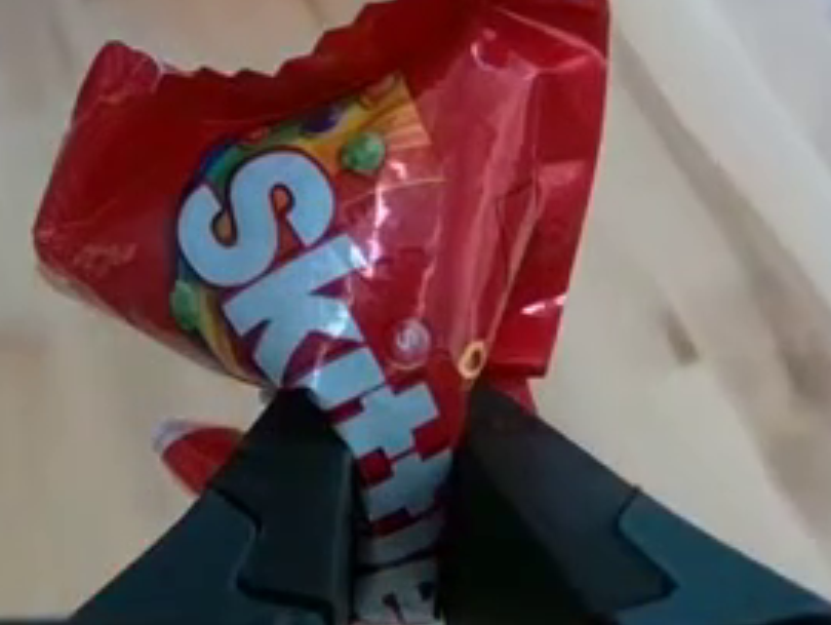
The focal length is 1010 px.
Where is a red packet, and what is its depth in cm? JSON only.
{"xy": [312, 213], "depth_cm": 8.4}
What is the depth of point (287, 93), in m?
0.089
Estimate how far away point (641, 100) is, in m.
0.411
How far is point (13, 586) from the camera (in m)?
0.331
